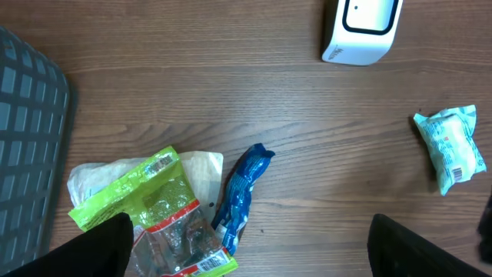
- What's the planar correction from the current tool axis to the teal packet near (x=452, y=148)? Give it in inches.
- To center the teal packet near (x=452, y=148) on the tool axis, the gripper moves 12.0 in to the right and 4.0 in down.
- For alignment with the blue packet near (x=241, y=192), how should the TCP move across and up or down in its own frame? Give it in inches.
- To center the blue packet near (x=241, y=192) on the tool axis, the gripper moves 0.3 in to the left and 5.9 in down.
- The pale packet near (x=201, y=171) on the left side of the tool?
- Yes.
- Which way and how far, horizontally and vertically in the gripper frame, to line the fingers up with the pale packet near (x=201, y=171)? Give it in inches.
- In the gripper's own frame, pointing the fingers straight at the pale packet near (x=201, y=171) calls for a shift of 2.7 in to the left and 5.3 in down.
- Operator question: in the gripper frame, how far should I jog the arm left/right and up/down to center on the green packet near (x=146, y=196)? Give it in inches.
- It's 5.0 in to the left and 5.2 in down in the gripper's frame.
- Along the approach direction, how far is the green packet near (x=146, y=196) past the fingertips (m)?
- 0.180 m from the fingertips.
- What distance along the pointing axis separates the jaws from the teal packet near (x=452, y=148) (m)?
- Looks like 0.254 m.
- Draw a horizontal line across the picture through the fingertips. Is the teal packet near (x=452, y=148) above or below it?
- The teal packet near (x=452, y=148) appears above the fingertips in the picture.
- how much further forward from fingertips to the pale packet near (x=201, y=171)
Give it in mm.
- Something like 245 mm.
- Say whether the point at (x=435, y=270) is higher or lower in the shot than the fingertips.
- The point at (x=435, y=270) is lower in the shot.
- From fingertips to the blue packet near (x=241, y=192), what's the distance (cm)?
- Something like 25.8 cm.
